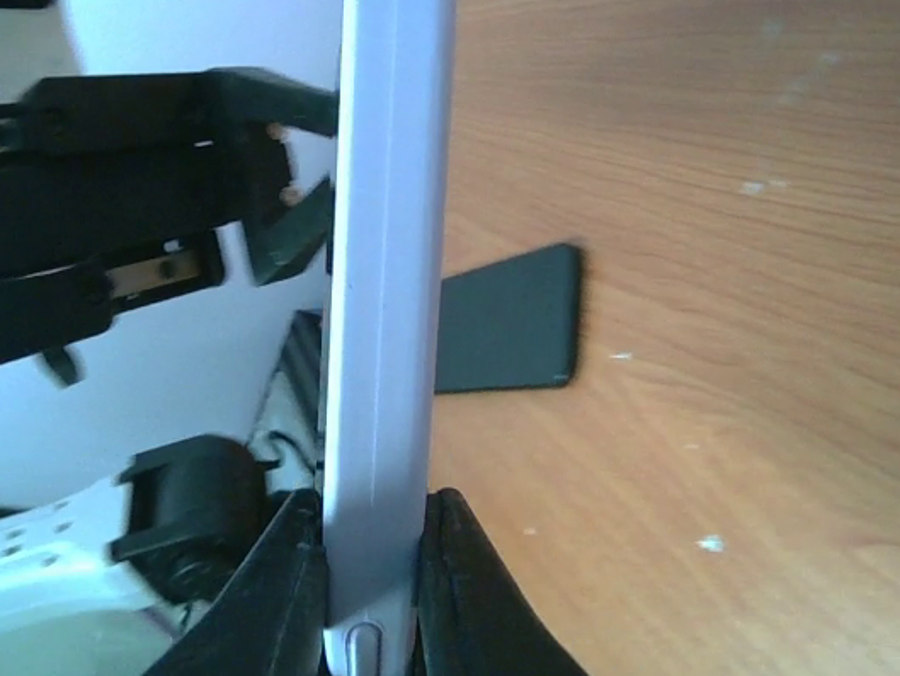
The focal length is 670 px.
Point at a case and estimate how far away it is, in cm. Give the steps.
Location: (385, 256)
Edges: (325, 307), (435, 314)
Size in pixels = sqrt((435 - 325)^2 + (314 - 307)^2) = 110 px
True size ≈ 1.2 cm
Depth = focal length * true size / size in pixels = 670 * 1.2 / 110 = 7.3 cm
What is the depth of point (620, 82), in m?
0.325
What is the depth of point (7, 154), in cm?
17.2
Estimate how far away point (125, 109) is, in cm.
18.4
